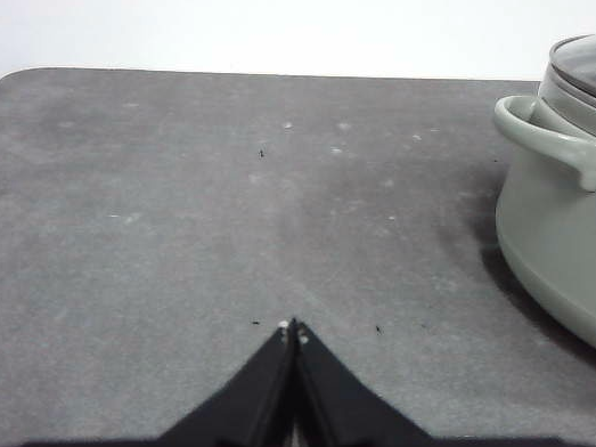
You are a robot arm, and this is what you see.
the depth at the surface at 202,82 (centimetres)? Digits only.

70.1

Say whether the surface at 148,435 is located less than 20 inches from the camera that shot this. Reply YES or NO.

YES

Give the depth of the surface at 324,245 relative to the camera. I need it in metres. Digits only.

0.383

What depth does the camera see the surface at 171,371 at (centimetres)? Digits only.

27.5

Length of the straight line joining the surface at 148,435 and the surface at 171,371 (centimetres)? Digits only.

3.9

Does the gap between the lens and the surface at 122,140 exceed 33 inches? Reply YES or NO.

NO

